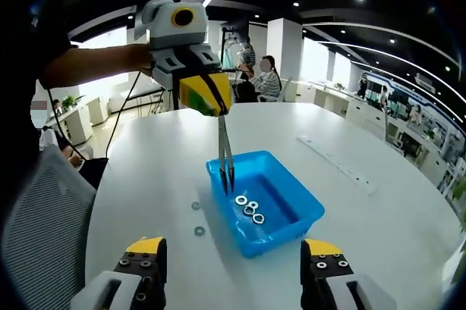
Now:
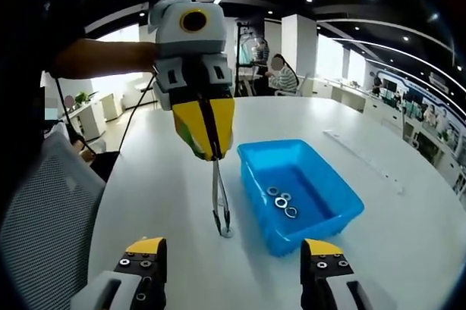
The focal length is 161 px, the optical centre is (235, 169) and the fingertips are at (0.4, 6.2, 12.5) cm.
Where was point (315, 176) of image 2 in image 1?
[280, 184]
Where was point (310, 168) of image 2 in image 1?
[275, 177]
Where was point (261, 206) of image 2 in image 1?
[231, 214]
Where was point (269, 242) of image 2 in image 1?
[241, 246]
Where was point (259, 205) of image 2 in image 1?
[229, 213]
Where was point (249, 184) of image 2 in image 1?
[218, 195]
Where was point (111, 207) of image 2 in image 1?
[102, 213]
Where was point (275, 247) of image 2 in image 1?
[246, 251]
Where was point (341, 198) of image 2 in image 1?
[304, 203]
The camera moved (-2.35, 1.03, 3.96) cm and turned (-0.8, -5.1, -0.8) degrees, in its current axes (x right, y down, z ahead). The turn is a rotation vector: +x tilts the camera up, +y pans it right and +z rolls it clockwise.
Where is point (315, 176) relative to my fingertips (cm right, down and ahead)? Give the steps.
Match in image 1: (280, 184)
Lens distortion: too large to triangulate
Estimated depth: about 23.3 cm
Right of the camera: about 12.7 cm
Down from the camera: about 1.1 cm
Offset = (right, down, depth) - fingertips = (12.7, 1.1, 23.3) - (0.4, 6.2, 12.5) = (12.3, -5.1, 10.8) cm
Between the fingers? no
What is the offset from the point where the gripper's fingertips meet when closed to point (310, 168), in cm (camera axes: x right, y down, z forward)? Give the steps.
Match in image 1: (275, 177)
Lens distortion: too large to triangulate
Estimated depth: about 24.4 cm
Right of the camera: about 12.2 cm
Down from the camera: about -0.2 cm
Offset = (right, down, depth) - fingertips = (12.2, -0.2, 24.4) - (0.4, 6.2, 12.5) = (11.8, -6.4, 11.9) cm
Between the fingers? no
